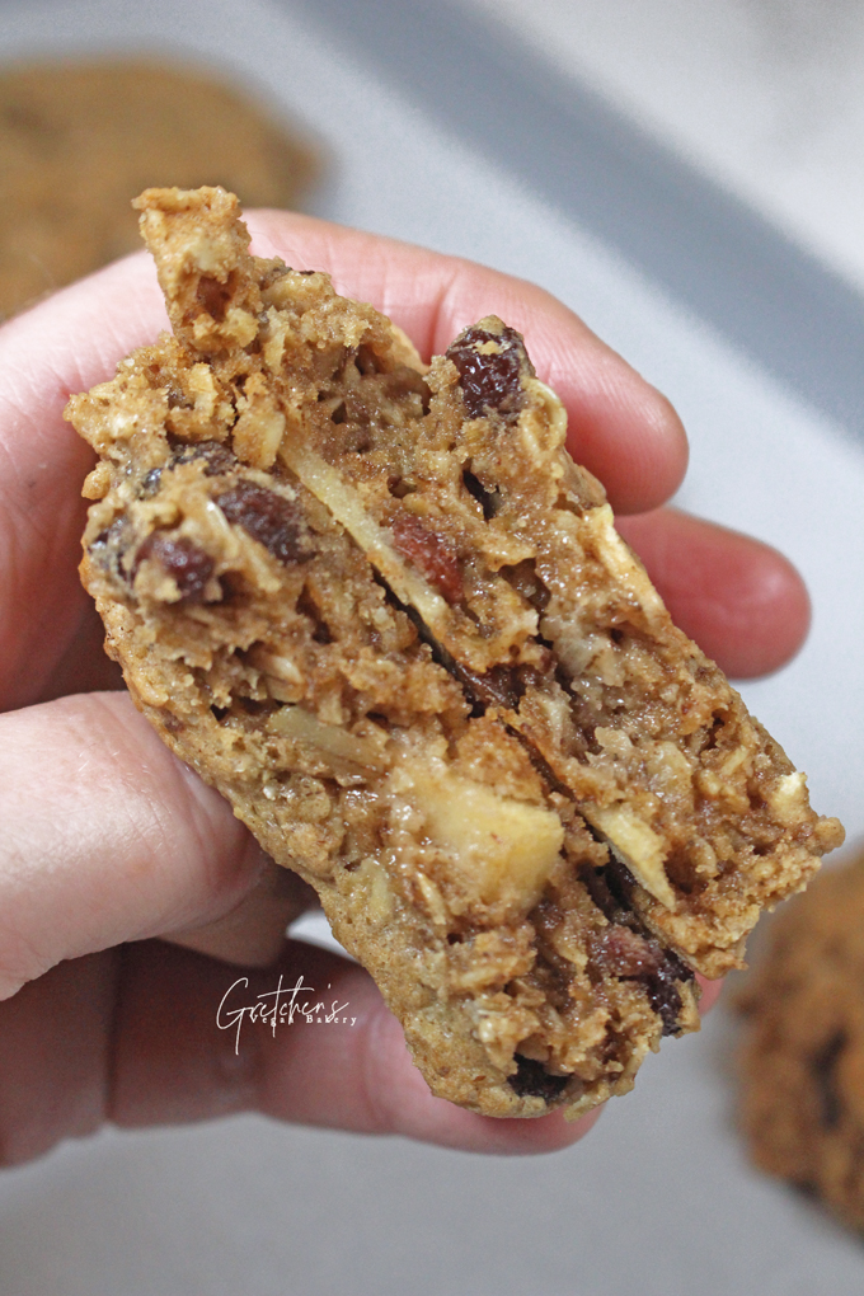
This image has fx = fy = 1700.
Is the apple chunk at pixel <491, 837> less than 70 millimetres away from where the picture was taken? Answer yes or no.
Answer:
No
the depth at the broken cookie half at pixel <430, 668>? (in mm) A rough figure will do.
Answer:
152 millimetres
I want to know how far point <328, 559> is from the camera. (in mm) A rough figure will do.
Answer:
151 millimetres
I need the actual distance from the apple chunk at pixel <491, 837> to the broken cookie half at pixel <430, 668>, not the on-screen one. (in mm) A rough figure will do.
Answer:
16 millimetres
